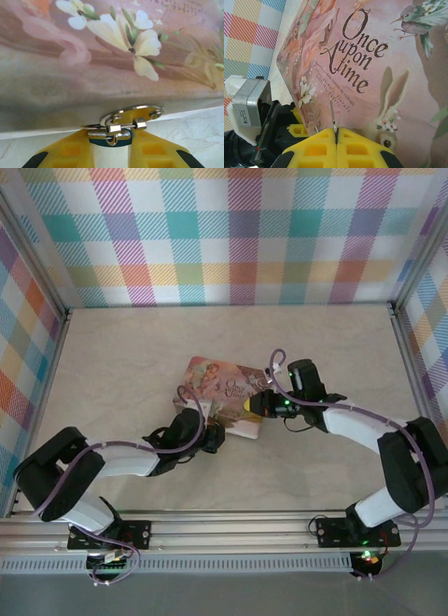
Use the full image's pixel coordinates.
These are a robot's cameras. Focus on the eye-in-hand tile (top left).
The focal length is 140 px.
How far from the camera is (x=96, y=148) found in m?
0.122

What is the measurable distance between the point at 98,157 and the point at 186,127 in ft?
0.389

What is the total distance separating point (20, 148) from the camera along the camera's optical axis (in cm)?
10.1

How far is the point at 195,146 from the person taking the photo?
0.167 metres

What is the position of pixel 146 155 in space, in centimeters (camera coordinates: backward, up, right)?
(-6.1, -3.2, 1.6)

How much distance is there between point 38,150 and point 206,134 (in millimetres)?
199

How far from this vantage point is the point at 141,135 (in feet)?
0.260

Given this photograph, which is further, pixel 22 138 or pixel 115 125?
pixel 22 138

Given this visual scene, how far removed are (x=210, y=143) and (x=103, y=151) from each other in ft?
0.497

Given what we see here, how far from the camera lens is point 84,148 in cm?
6.7

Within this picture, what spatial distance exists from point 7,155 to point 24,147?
0.035ft

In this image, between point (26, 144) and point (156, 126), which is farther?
point (156, 126)

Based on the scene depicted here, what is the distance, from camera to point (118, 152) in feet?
0.420

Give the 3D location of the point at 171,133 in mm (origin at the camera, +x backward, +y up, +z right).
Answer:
(-160, -57, 71)

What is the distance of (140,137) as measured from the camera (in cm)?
7.7

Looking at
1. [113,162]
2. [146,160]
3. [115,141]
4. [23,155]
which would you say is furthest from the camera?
[113,162]

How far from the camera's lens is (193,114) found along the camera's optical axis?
0.184 metres
